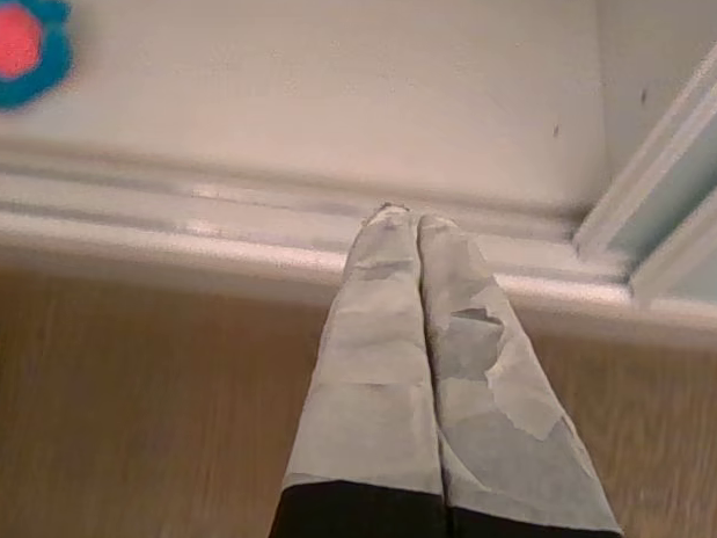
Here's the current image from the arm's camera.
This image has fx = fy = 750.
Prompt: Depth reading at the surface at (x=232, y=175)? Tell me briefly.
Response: Depth: 72.2cm.

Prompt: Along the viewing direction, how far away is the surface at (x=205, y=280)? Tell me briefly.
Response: Close to 73.3cm.

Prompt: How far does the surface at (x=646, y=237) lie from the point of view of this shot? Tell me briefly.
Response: Close to 66.9cm.

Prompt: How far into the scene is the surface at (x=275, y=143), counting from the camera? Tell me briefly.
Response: Estimated at 73.6cm.

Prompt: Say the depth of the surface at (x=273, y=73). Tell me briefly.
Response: I'd say 76.8cm.

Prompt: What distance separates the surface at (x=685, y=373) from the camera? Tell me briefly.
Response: Looks like 76.1cm.

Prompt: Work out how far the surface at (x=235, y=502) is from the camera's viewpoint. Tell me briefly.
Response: 66.6cm.

